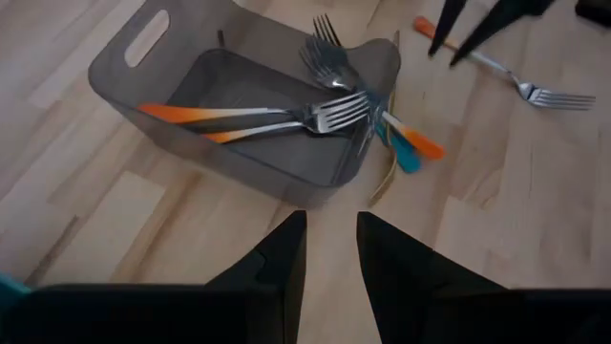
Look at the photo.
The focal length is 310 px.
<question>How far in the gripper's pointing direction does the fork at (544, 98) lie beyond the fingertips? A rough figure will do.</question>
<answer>26 cm forward.</answer>
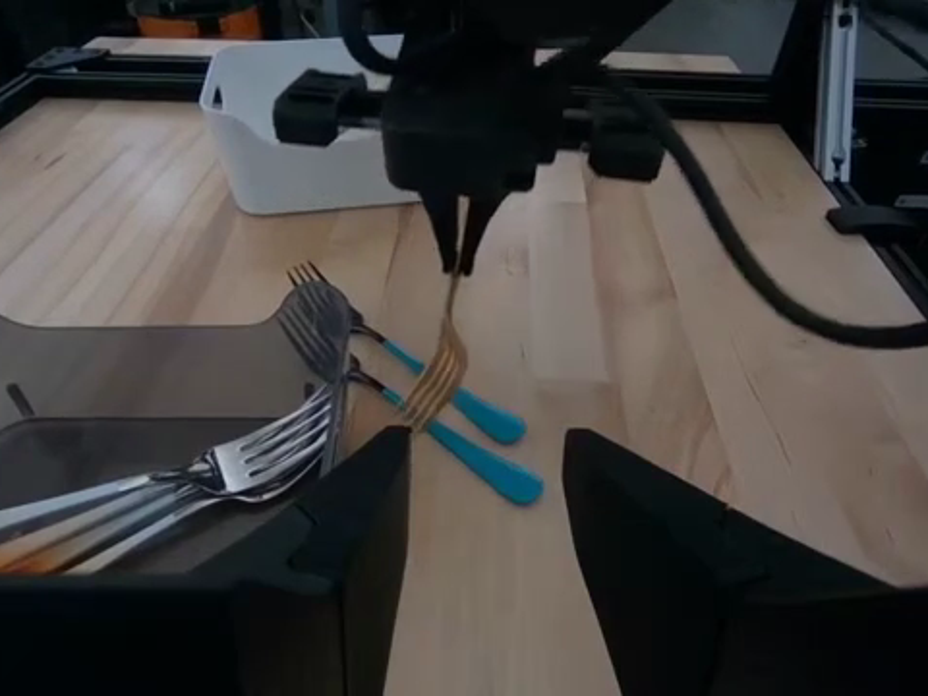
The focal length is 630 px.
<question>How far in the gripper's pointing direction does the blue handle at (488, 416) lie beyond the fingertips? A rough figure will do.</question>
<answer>19 cm forward.</answer>
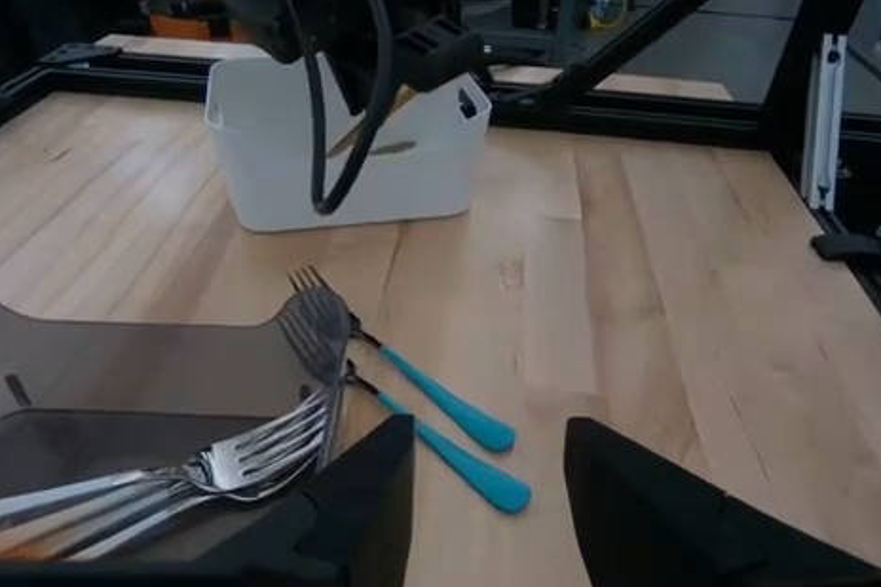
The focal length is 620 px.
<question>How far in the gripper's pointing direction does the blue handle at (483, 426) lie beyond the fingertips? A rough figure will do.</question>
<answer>19 cm forward.</answer>
